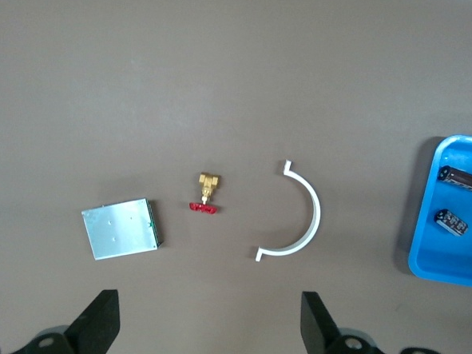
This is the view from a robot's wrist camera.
How much does the wrist need to advance for the fingertips to be even with the white curved clip?
a) 195 mm b) 411 mm
b) 411 mm
Give me the side offset to the white curved clip, measured from the fingertips.
a) right: 130 mm b) left: 130 mm
a) right: 130 mm
